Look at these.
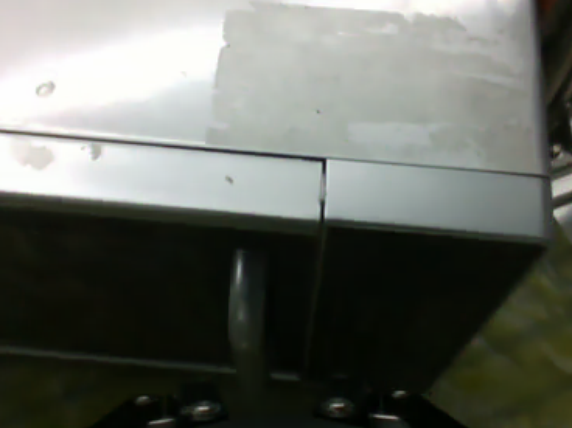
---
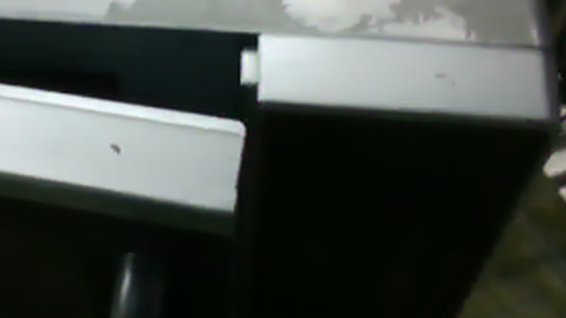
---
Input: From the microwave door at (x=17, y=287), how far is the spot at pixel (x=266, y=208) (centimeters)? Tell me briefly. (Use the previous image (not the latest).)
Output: Around 16.3 centimetres.
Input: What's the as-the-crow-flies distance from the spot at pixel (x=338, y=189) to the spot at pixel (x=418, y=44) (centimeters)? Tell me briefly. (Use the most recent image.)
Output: Roughly 4.9 centimetres.
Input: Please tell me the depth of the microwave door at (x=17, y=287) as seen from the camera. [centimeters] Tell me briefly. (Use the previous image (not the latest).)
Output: About 33.9 centimetres from the camera.
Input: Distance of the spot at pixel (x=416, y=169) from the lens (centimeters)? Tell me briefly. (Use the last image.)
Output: Close to 26.2 centimetres.
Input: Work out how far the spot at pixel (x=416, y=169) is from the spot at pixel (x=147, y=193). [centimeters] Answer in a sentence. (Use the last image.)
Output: It comes to 8.2 centimetres.
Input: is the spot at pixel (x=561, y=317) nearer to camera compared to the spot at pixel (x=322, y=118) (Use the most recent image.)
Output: No.
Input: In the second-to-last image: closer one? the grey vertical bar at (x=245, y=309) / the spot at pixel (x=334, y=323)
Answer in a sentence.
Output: The closer one is the grey vertical bar at (x=245, y=309).
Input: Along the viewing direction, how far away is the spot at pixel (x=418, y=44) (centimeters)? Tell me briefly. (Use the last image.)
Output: Depth: 25.4 centimetres.
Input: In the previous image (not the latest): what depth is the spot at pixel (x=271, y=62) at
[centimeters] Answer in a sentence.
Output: The camera is 26.2 centimetres from the spot at pixel (x=271, y=62).
